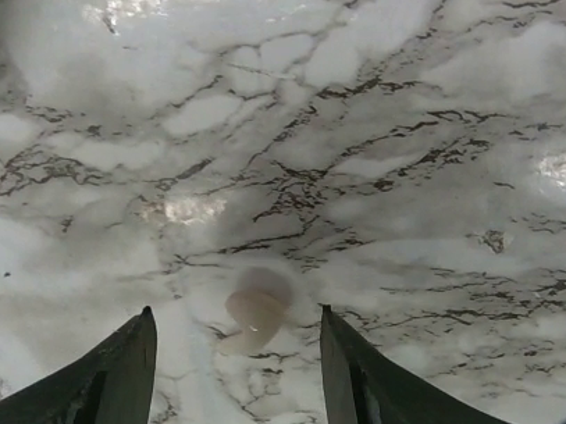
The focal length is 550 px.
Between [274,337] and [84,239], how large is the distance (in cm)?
7.2

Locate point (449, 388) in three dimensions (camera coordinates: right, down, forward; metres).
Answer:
(0.053, 0.056, 0.170)

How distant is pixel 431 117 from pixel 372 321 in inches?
2.52

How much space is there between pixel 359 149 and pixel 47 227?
0.11m

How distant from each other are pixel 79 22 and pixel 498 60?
0.356 ft

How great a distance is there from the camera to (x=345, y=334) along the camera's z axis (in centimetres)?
12.5

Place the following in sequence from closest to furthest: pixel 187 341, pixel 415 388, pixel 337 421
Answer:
pixel 415 388
pixel 337 421
pixel 187 341

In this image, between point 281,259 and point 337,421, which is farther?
point 281,259

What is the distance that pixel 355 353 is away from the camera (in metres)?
0.11

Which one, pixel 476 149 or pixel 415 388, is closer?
pixel 415 388

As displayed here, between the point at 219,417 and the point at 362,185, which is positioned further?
the point at 219,417

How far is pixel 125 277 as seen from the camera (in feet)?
0.60

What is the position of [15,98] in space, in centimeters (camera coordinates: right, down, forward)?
(-8.1, -3.5, 16.5)

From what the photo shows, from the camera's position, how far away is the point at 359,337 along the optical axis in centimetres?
12.3

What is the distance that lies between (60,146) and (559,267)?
5.84 inches

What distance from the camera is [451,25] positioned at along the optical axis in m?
0.13

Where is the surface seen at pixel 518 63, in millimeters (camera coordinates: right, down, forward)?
(54, -34, 130)

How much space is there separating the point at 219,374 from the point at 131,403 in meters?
0.08

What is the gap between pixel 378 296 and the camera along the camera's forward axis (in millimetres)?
163

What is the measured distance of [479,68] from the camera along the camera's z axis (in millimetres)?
133

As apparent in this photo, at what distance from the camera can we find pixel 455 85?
0.444 ft

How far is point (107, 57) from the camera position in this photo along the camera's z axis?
0.502 ft

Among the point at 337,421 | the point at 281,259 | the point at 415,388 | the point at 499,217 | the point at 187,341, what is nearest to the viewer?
the point at 415,388
